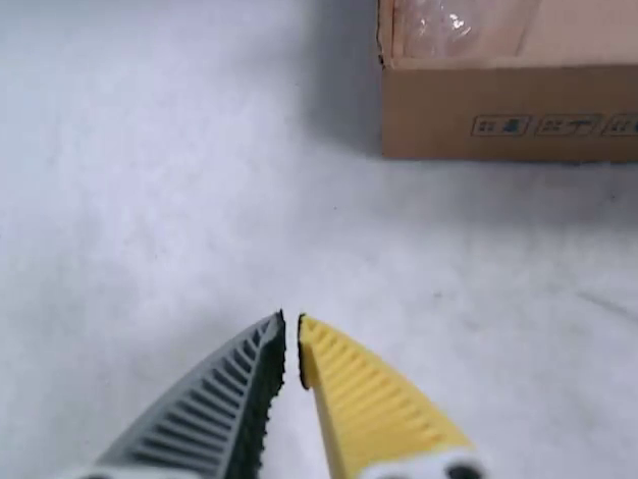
the point at [210, 464] to the point at [86, 257] dist (cm):
14.2
the point at [210, 464]/the point at [616, 200] closer to camera:
point at [210, 464]
distance the point at [406, 130] to the point at [337, 154] (cm):
3.5
